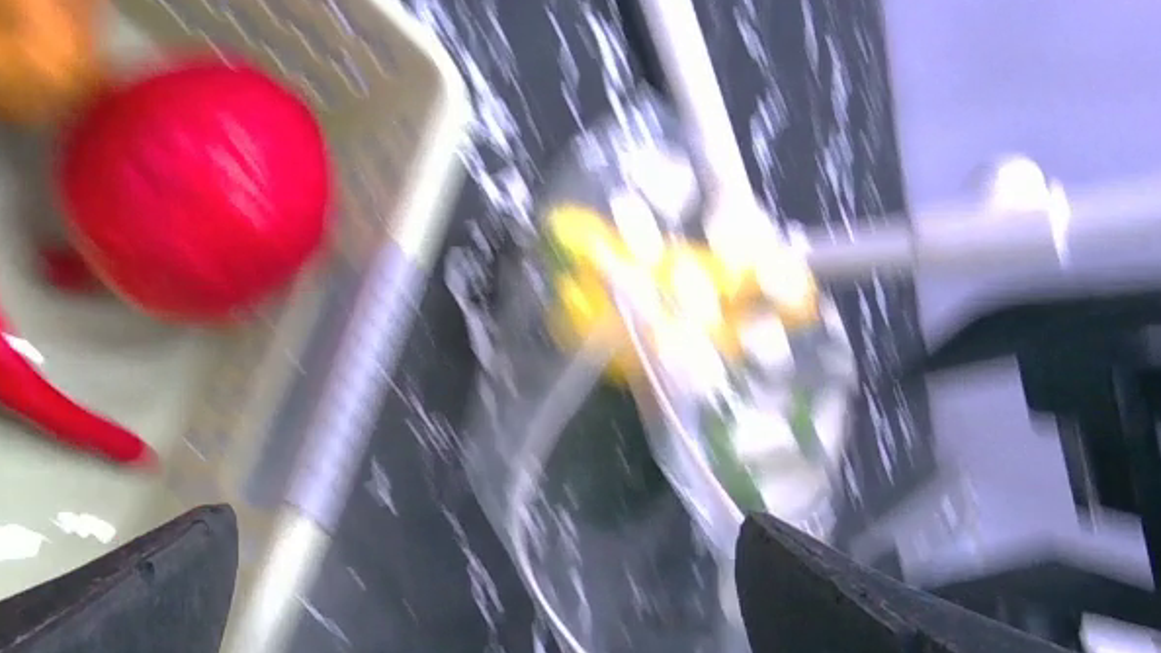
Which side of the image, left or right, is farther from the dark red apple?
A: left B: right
B
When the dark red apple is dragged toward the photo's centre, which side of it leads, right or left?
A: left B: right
B
